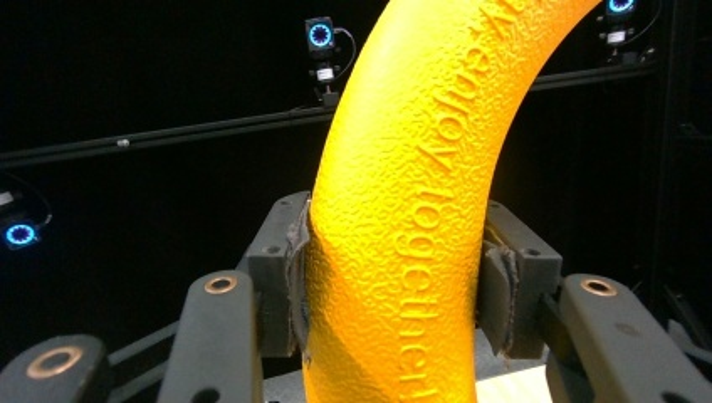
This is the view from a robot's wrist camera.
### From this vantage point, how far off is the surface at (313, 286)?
0.08 m.

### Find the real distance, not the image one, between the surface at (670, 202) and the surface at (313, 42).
1.15 m.

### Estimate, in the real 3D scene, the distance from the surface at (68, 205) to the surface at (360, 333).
1.21 m.

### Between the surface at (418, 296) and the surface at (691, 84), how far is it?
1.38 m.

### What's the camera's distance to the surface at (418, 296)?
0.08 m.

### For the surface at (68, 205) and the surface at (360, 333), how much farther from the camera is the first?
0.92 m.

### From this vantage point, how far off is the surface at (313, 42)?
0.96 m.

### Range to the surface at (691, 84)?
1.03 m.

